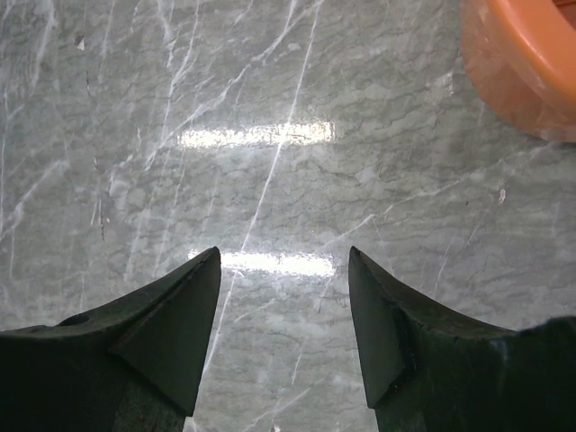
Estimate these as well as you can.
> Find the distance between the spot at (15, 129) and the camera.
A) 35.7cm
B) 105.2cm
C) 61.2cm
A)
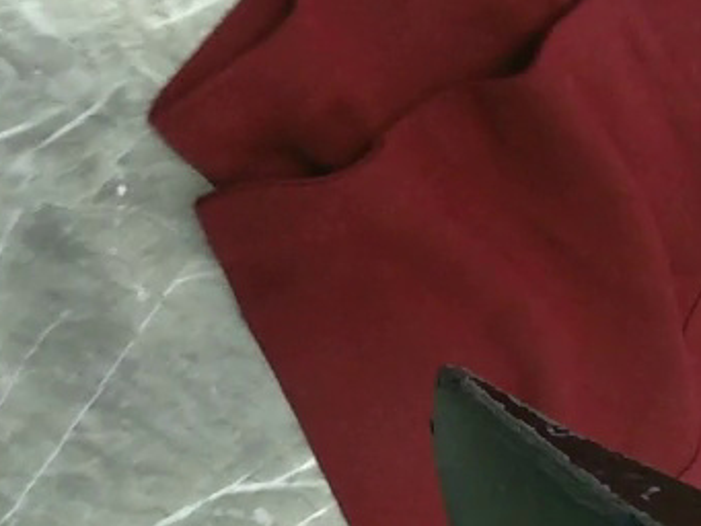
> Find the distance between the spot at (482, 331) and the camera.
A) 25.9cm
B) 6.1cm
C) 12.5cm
A)
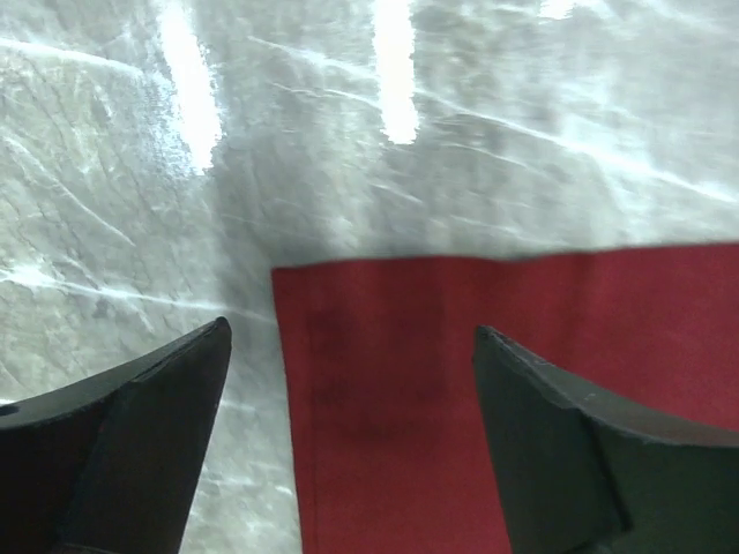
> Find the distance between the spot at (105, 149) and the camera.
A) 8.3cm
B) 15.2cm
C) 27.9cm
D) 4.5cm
B)
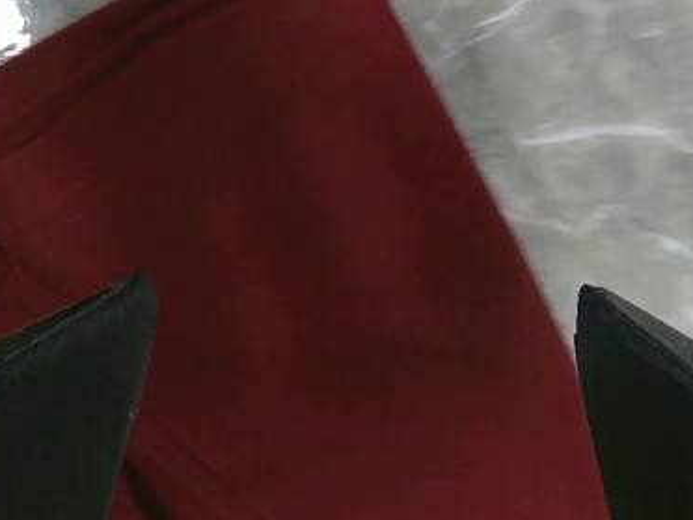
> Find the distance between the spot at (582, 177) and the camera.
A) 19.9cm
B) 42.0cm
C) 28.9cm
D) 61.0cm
A)
